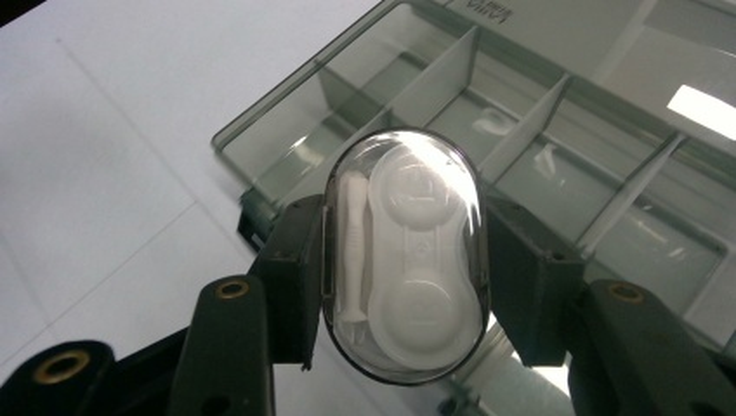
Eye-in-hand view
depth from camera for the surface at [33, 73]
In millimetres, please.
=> It's roughly 265mm from the lens.
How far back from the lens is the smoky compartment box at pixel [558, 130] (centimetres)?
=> The camera is 19.5cm from the smoky compartment box at pixel [558, 130].
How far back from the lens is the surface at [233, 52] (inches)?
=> That's 9.8in.
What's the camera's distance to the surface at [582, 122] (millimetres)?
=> Maybe 196mm.
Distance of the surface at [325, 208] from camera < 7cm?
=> no
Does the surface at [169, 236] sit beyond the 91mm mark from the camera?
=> yes
